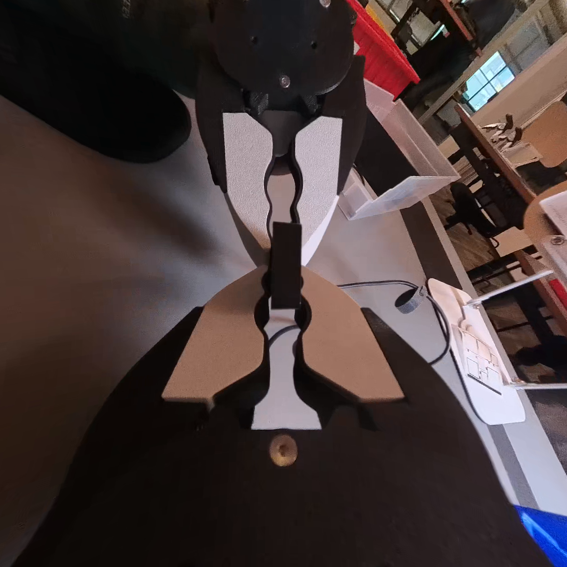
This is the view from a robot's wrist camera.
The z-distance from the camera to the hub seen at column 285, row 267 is 3.3in.
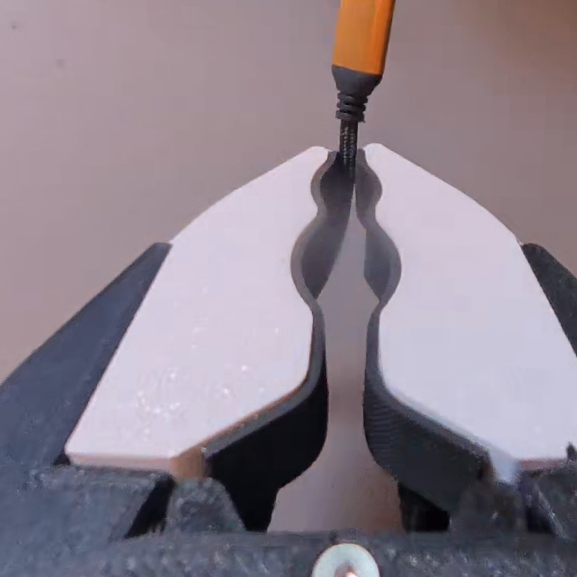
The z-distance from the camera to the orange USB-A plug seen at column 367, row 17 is 4.6in.
